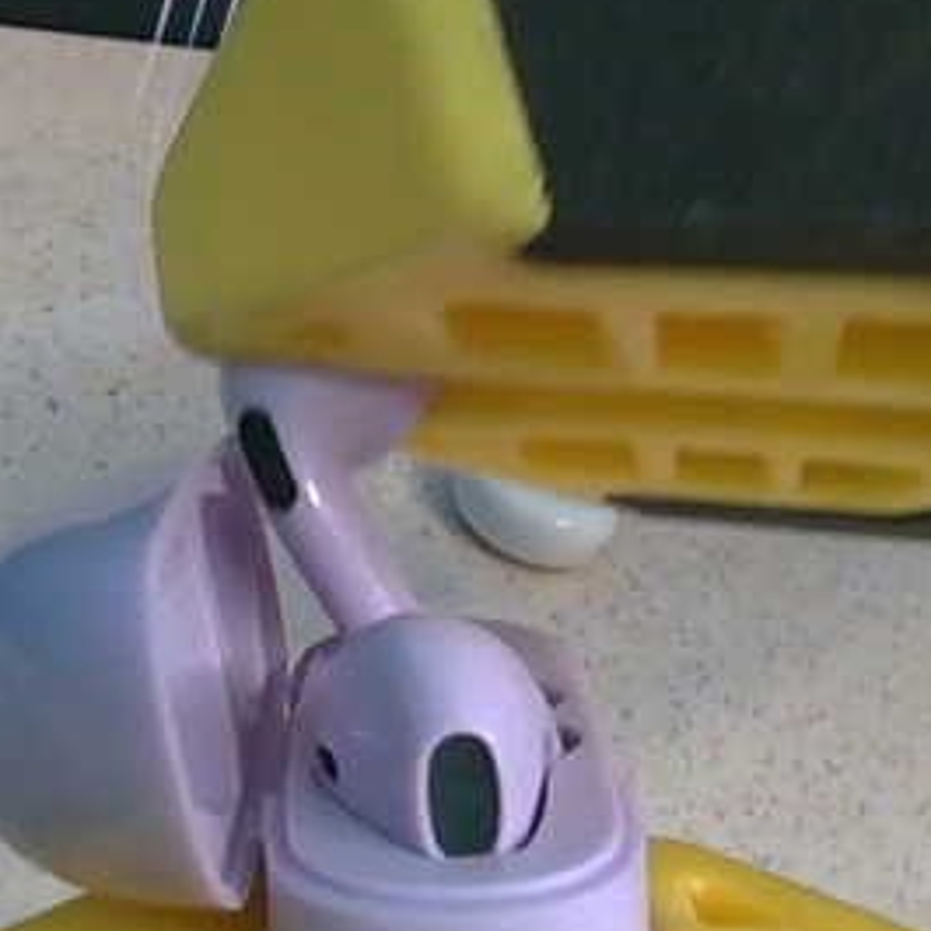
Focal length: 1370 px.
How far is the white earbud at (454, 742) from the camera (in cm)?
7.3
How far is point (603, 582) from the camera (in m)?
0.395
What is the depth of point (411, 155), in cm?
7.7
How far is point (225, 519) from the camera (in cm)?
8.5
